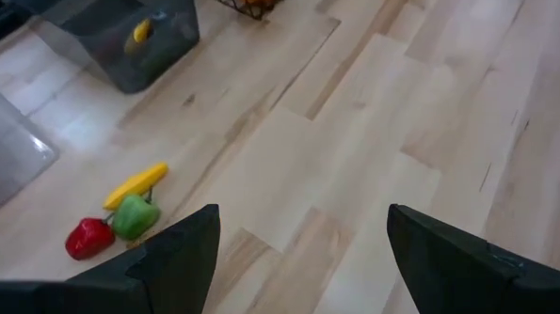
Q1. Which sits further from the lens, point column 52, row 158 or point column 99, row 87?
A1. Point column 99, row 87

Q2. Estimate the camera's range to point column 479, row 229.
A2. 25.3 centimeters

Q3. Please determine how far apart point column 99, row 87 and point column 280, row 125 are.
A3. 21.5 centimeters

Q4. Compute the depth of point column 315, row 306 in camera coordinates.
A4. 22.9 centimeters

Q5. Report the depth value at point column 79, row 13.
A5. 40.7 centimeters

